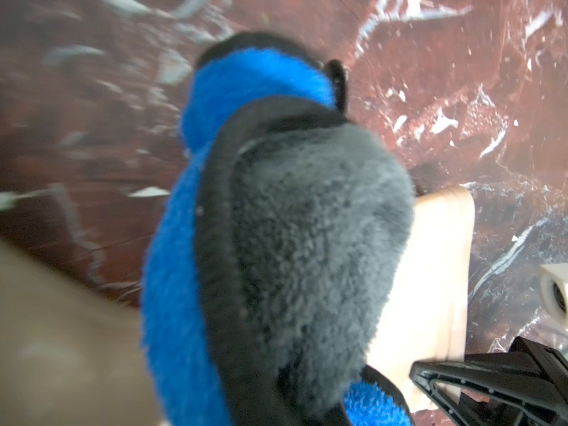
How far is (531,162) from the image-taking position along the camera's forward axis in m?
0.21

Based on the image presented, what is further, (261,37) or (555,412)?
(555,412)

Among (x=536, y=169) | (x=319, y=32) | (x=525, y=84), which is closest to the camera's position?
(x=319, y=32)

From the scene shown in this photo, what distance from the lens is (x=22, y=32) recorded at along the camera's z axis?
83 mm

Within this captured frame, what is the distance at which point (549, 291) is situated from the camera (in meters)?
0.14

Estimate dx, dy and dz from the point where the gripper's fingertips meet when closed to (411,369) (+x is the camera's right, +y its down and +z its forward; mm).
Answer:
(97, 63, 87)

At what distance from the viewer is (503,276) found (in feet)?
0.74

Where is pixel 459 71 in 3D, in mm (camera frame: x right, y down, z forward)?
(117, -88, 156)

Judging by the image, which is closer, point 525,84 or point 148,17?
point 148,17

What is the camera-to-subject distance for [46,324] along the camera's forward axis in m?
0.10

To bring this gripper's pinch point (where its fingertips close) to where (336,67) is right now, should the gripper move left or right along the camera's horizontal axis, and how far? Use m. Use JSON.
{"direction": "right", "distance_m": 0.025}

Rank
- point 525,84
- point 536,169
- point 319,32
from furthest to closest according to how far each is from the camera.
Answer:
1. point 536,169
2. point 525,84
3. point 319,32

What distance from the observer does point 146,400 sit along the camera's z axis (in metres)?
0.12

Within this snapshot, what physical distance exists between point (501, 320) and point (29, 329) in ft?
1.19

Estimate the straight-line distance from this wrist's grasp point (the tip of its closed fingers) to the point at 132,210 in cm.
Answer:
8.5

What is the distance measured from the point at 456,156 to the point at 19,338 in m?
0.26

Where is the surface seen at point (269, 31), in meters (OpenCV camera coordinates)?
(-0.006, -0.079, 0.110)

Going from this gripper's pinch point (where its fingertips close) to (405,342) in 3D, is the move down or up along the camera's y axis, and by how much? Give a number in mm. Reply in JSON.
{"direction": "down", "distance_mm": 38}

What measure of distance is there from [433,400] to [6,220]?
0.27m

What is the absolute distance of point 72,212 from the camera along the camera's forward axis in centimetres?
9.7

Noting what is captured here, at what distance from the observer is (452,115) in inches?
6.34

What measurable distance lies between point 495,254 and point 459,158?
0.11m

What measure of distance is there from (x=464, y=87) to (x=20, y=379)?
282mm

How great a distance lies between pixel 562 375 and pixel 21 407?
307 mm

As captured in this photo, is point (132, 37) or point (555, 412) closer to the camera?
point (132, 37)

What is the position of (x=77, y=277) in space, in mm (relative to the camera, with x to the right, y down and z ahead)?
(-87, 25, 102)

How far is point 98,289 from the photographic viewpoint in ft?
0.35
